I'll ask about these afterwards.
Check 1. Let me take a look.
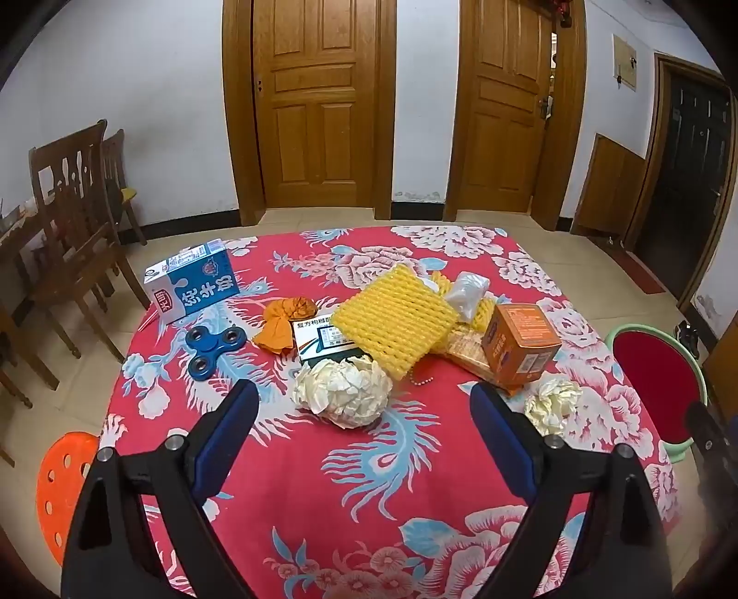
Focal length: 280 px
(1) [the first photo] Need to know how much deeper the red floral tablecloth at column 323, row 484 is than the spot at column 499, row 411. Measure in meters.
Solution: ~0.081 m.
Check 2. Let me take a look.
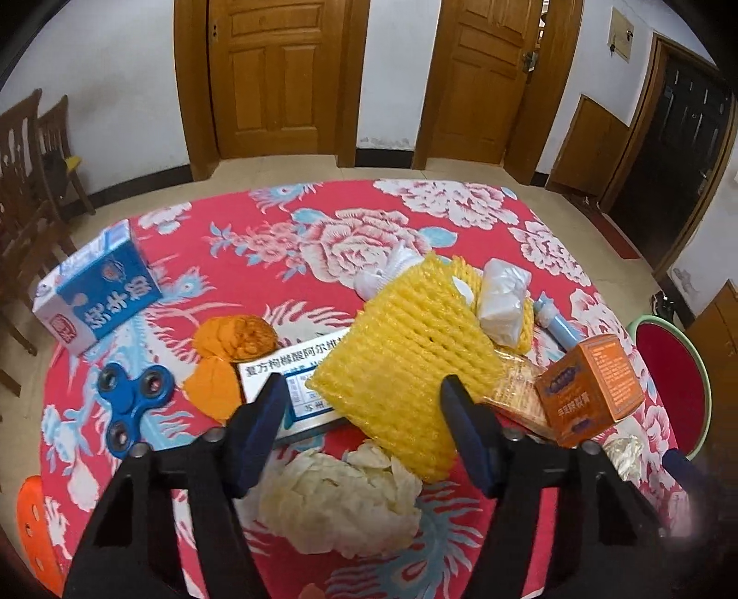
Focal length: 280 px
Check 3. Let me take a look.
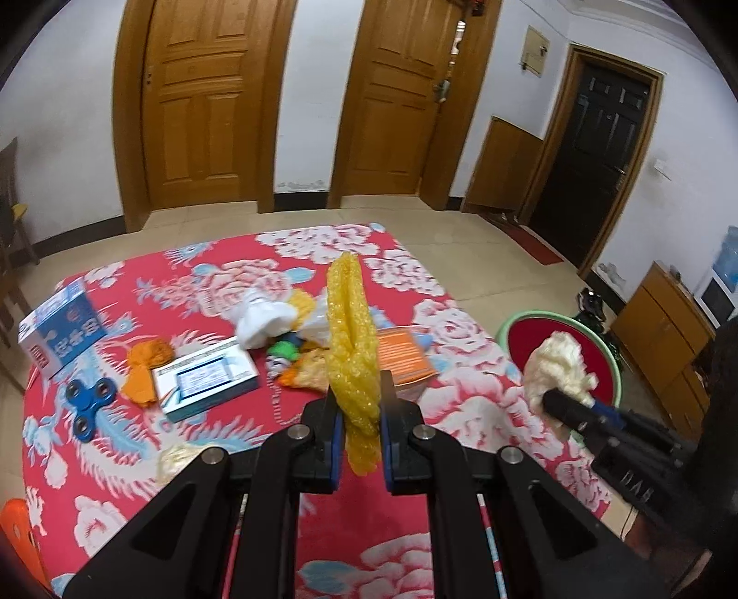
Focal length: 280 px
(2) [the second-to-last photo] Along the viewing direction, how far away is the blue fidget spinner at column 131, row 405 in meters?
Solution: ~0.123 m.
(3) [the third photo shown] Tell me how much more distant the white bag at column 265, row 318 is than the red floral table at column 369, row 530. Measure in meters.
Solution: ~0.068 m.
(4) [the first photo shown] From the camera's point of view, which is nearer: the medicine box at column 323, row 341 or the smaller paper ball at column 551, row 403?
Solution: The smaller paper ball.
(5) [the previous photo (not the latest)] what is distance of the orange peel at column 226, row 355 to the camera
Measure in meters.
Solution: ~0.141 m.
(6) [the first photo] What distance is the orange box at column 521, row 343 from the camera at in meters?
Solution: ~0.175 m.
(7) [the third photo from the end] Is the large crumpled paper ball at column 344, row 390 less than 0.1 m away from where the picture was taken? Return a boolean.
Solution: False
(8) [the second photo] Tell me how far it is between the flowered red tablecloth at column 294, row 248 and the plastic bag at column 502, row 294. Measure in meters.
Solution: ~0.166 m.
